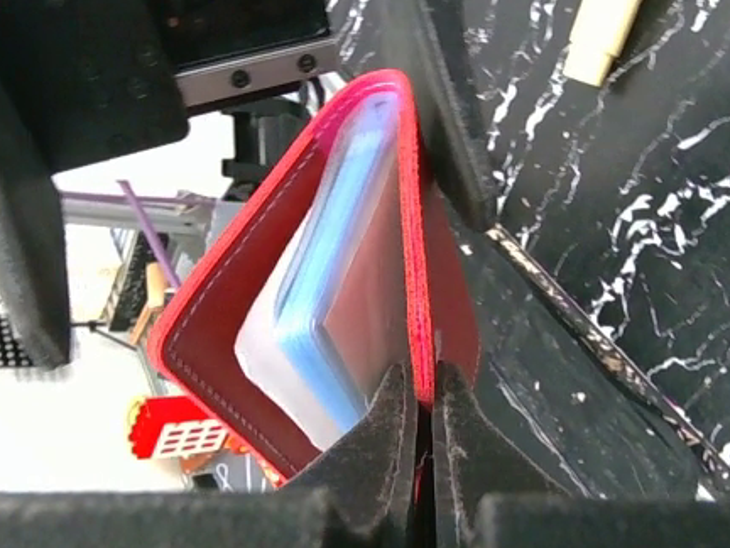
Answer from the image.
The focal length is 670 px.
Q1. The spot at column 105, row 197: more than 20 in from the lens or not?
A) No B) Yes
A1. B) Yes

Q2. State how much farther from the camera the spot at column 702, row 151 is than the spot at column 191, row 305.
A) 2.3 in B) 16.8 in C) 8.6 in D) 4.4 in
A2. C) 8.6 in

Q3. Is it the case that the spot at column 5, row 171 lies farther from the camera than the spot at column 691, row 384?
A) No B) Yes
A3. A) No

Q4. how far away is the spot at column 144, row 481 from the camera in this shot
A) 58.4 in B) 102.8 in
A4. B) 102.8 in

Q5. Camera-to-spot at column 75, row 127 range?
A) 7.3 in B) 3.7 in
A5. A) 7.3 in

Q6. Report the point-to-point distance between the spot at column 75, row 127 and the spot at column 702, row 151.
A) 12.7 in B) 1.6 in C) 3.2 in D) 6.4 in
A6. A) 12.7 in

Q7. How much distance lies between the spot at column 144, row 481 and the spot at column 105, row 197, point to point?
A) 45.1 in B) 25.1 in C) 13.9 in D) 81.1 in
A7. D) 81.1 in

